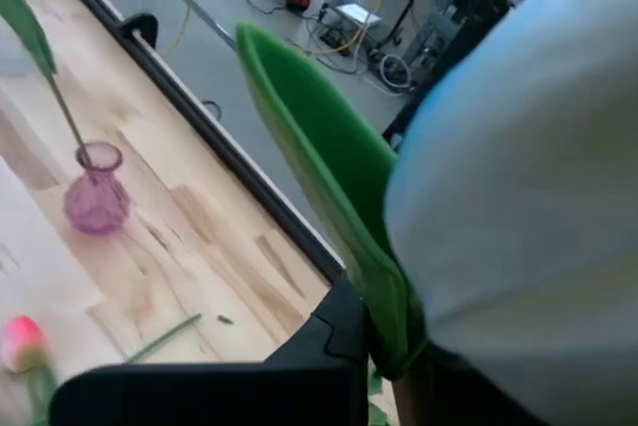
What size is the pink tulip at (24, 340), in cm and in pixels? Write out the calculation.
Actual size ≈ 4.4 cm
Opposite edges: (24, 316), (24, 371)
Apparent size = 371 - 316 = 55 px
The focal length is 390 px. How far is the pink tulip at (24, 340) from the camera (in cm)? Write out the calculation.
Distance = focal length * actual size / apparent size = 390 * 4.4 / 55 = 31.2 cm
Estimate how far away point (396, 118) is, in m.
2.06
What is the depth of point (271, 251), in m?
0.51
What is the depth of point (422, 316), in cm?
7.1
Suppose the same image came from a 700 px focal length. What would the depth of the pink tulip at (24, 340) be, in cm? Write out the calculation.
Distance = focal length * actual size / apparent size = 700 * 4.4 / 55 = 56.0 cm
